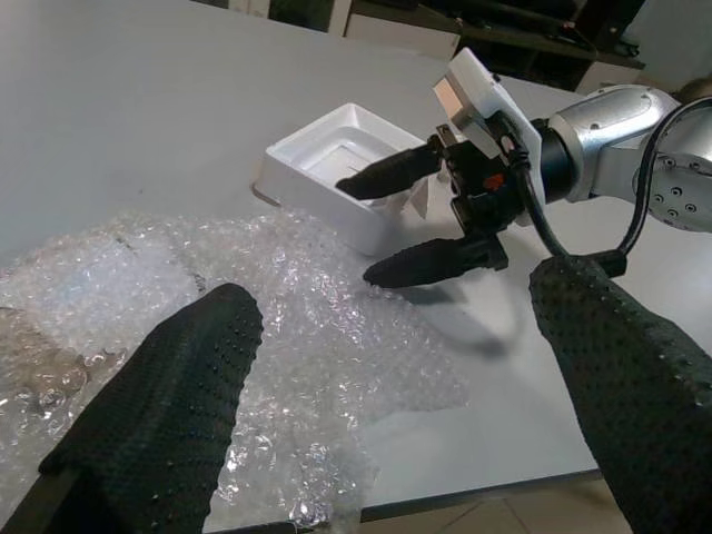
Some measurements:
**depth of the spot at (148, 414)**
61 millimeters

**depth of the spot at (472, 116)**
231 millimeters

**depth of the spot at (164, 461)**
62 millimeters

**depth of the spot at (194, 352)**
71 millimeters

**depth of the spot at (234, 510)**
163 millimeters

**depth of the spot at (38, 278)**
172 millimeters

